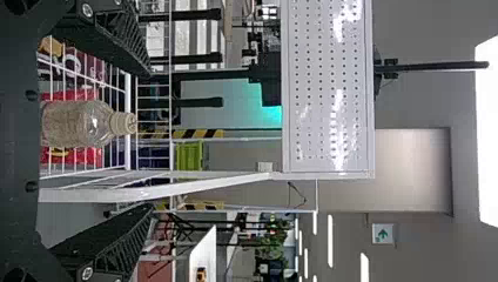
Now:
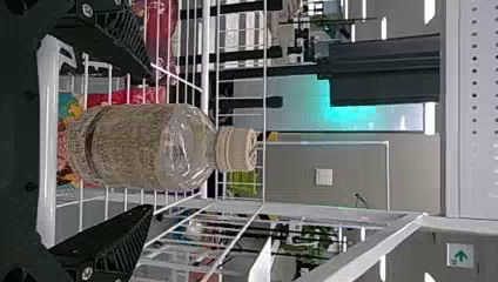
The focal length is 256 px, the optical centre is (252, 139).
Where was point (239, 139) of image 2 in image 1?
[122, 118]
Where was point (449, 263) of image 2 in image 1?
[374, 241]
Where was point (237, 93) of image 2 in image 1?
[184, 94]
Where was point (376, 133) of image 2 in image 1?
hidden
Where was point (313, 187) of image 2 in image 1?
hidden
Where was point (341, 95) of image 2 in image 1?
[269, 97]
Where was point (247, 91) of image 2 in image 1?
[193, 92]
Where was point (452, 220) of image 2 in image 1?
[286, 173]
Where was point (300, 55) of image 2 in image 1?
[254, 58]
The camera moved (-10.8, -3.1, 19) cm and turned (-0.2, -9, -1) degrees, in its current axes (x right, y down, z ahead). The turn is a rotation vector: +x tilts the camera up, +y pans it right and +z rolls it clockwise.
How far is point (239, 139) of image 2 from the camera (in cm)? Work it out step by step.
Match in image 1: (122, 118)
Lens distortion: small
Without the rotation = (122, 118) rotated by (0.2, 9, 1) degrees = (170, 117)
Parallax in x = 170 - 239 = -69 px
Pixels from centre = 170 - 252 = -82 px
Depth = (focal length * move right - pixels from centre * move ahead) / parallax = (256 * (-10.8) - (-82) * 19) / (-69) = (-2764.8 - (-1558)) / (-69) = -1206.8 / (-69) = 17.5 cm
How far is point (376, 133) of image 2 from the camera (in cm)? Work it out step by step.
Match in image 1: hidden, so can't triangulate
Estimated depth ~ 191.1 cm
